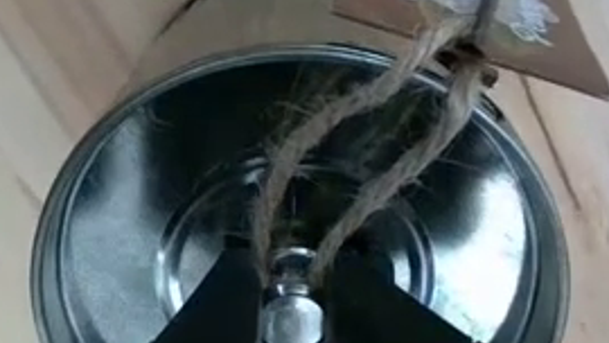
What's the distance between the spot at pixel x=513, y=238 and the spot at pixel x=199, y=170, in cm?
approximately 5.1cm
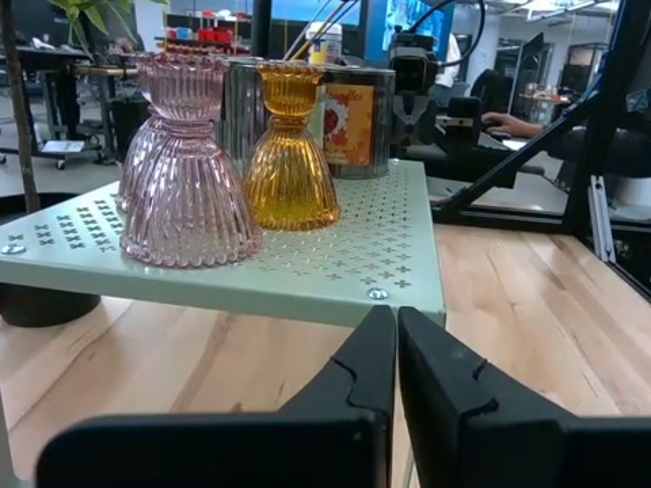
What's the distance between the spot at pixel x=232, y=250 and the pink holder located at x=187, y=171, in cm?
approximately 4.2cm
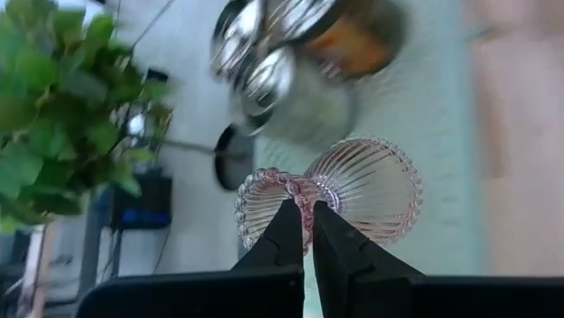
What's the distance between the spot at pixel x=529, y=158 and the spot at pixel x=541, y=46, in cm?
approximately 11.8cm
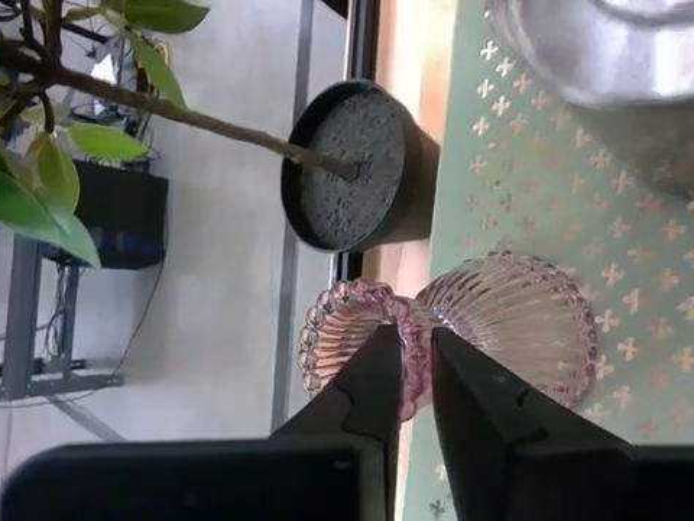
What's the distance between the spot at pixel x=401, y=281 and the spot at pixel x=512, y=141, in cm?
approximately 24.0cm
